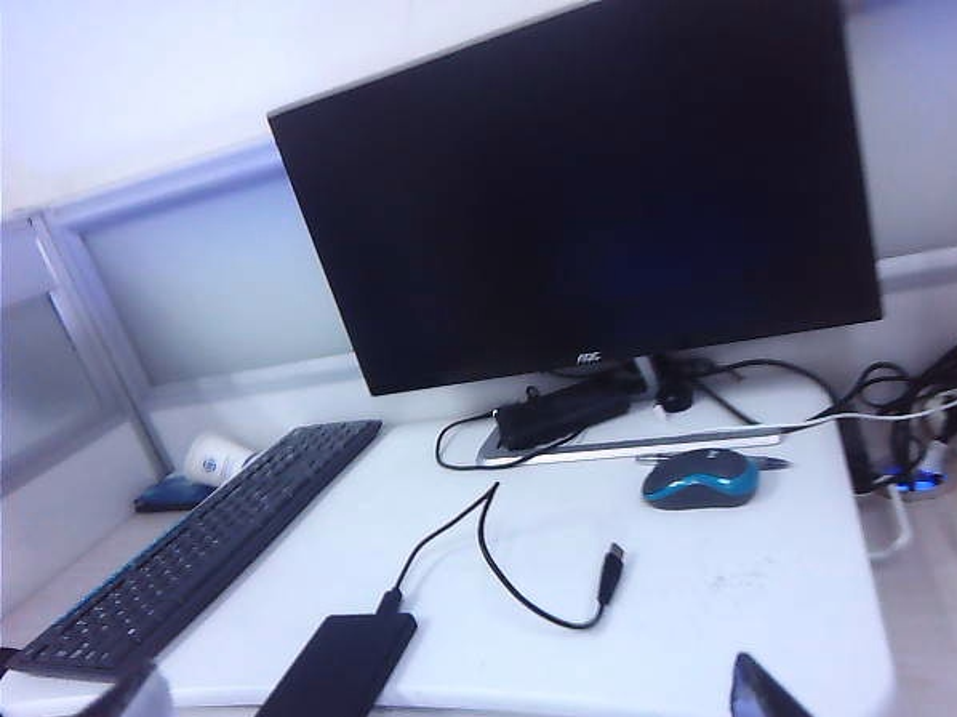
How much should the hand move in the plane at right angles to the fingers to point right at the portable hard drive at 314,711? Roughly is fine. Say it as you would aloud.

Left by thirteen centimetres, then down by thirty-six centimetres.

